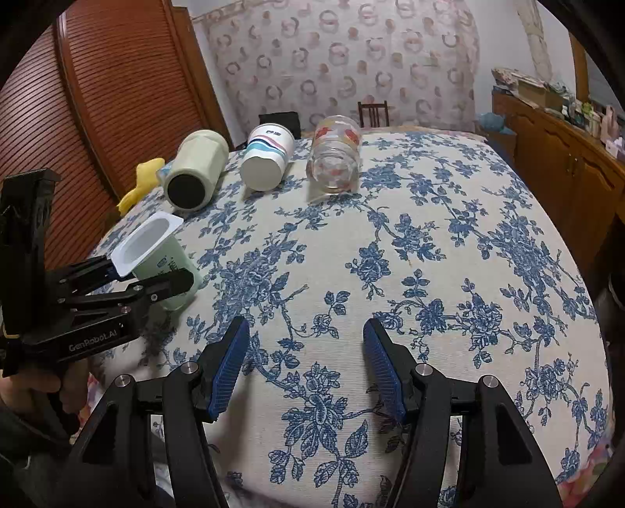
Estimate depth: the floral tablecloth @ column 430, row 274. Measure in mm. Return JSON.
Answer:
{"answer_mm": 146}
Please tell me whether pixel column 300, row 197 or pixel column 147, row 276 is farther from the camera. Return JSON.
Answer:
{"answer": "pixel column 300, row 197"}
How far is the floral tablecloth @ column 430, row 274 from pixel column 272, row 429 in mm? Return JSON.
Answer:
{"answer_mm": 135}
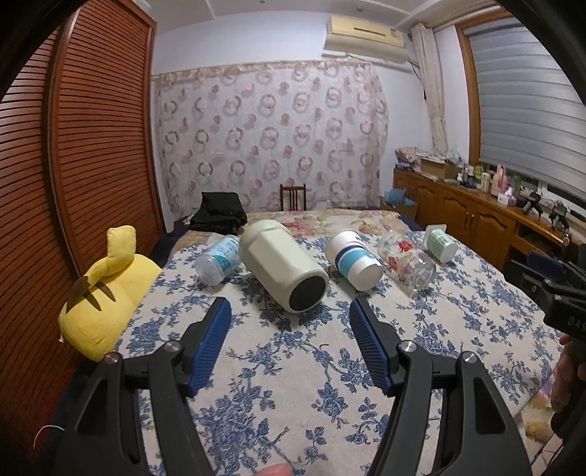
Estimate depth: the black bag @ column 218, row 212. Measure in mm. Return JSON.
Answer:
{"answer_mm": 1229}
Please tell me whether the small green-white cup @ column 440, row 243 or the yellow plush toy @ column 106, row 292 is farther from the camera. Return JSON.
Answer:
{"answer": "yellow plush toy"}
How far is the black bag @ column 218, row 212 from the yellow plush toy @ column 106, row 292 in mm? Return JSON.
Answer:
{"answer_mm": 855}
